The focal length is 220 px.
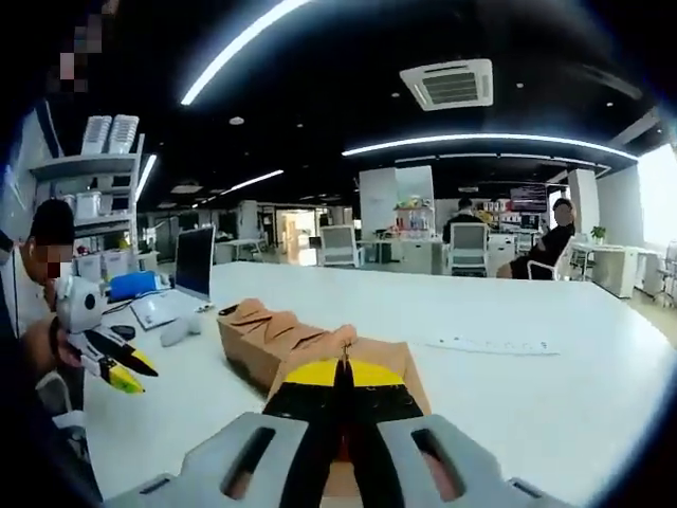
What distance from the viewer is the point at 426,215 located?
3.651m

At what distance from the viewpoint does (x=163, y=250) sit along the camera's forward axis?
4.083 m

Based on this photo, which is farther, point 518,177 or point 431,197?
point 518,177

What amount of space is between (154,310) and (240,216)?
4.911 meters

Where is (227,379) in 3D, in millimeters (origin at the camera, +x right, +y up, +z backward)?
(-188, -203, -290)

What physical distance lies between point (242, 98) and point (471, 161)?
15.145 feet

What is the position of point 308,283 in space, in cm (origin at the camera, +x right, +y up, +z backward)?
(-14.4, -11.7, -93.4)

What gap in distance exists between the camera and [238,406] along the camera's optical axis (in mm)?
231

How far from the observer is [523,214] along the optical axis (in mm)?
2229

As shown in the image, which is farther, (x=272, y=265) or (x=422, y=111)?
(x=422, y=111)

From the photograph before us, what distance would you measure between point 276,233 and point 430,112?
12.463 feet

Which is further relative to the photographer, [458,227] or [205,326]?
[458,227]

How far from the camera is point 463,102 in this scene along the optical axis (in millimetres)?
1826

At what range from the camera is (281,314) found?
0.298m

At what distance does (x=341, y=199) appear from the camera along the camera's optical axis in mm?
4841

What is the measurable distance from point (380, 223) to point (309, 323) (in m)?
4.205

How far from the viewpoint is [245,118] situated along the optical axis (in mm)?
2496
